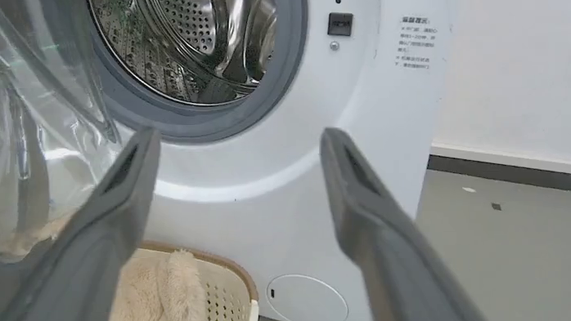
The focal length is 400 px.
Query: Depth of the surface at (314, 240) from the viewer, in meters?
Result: Its depth is about 0.513 m.
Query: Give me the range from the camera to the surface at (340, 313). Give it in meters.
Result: The camera is 0.577 m from the surface at (340, 313).
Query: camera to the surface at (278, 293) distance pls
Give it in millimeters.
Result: Somewhere near 585 mm.
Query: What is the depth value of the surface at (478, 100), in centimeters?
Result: Maybe 88.0 cm.
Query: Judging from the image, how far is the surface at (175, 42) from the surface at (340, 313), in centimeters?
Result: roughly 60.4 cm
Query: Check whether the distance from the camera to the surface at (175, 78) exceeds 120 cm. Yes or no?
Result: no
